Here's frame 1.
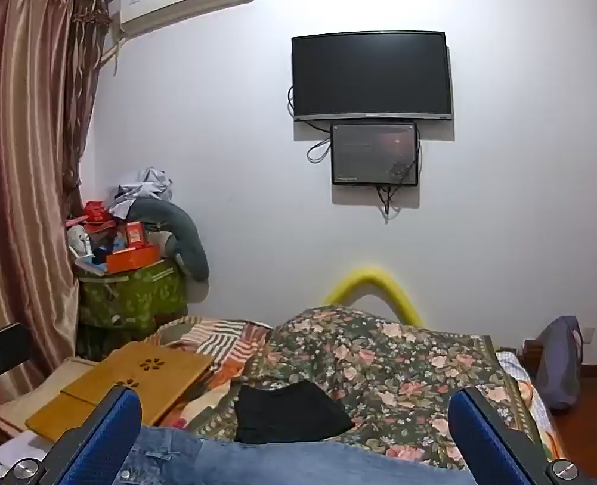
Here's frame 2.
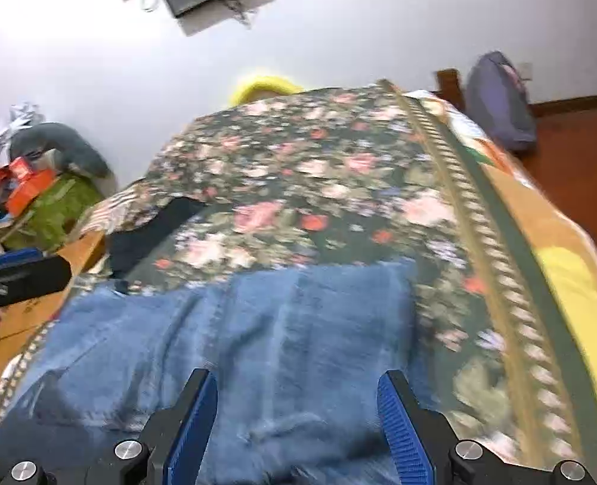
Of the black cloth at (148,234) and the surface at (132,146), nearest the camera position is the black cloth at (148,234).
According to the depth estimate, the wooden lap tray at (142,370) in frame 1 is 0.95 m from the camera.
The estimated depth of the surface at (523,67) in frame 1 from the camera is 1.39 m.
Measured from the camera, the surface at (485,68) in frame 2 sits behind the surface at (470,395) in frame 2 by 1.10 m.
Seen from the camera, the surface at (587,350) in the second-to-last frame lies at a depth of 1.50 m.
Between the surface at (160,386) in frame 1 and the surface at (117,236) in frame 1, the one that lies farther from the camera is the surface at (117,236) in frame 1.
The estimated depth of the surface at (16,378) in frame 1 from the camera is 1.23 m.
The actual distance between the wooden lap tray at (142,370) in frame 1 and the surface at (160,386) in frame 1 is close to 0.11 m.
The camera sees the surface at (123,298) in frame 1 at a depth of 1.64 m.
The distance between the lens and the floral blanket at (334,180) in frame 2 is 0.50 m.
